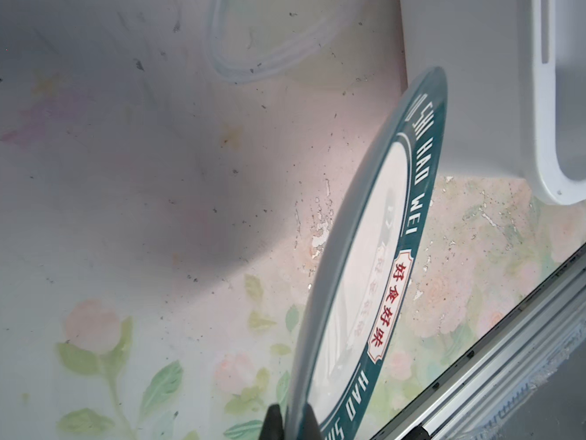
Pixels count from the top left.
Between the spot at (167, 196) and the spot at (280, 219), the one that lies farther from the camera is the spot at (280, 219).
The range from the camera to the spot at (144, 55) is 243mm.
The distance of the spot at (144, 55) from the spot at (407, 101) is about 219mm.
